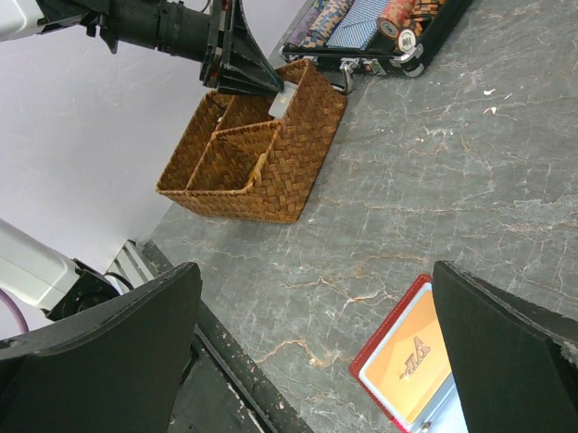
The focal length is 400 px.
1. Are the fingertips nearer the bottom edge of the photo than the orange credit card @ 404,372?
no
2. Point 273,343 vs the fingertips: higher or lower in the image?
lower
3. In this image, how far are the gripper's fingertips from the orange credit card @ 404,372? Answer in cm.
18.8
